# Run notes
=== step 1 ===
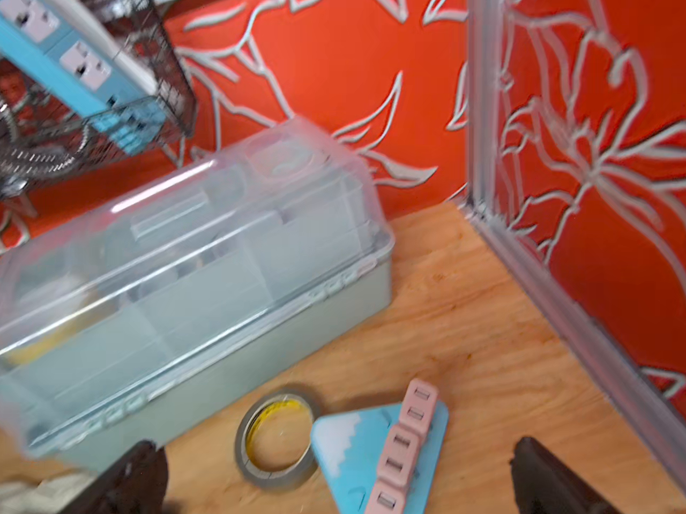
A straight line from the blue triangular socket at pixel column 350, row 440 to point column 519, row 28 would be 453 mm long.
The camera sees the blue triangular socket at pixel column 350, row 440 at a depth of 338 mm.
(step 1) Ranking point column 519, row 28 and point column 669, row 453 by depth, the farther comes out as point column 519, row 28.
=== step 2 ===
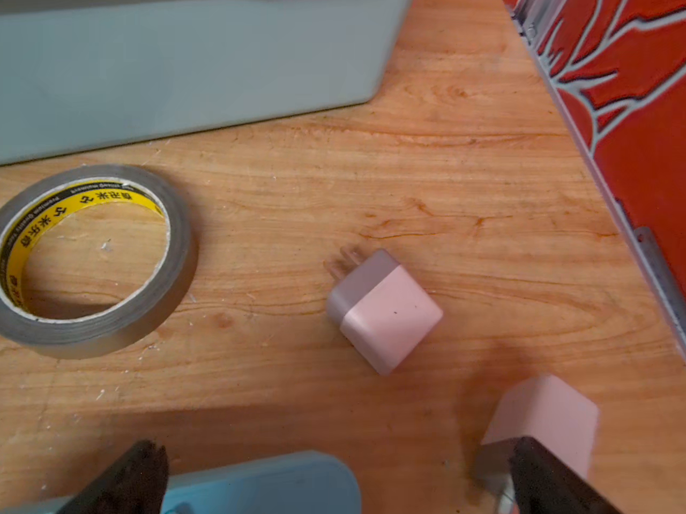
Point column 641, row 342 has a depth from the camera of 215 mm.
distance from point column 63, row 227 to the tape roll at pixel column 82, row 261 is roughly 25 mm
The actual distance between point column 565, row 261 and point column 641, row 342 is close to 58 mm.
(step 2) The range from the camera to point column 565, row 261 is 236 mm.
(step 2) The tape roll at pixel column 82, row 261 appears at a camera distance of 191 mm.
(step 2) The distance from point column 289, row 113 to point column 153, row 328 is 159 mm.
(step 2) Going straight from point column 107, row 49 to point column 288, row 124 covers 116 mm.
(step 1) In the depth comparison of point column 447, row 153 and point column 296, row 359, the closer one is point column 296, row 359.
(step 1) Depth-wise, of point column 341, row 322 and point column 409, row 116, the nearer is point column 341, row 322.
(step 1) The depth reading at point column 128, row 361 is 337 mm.
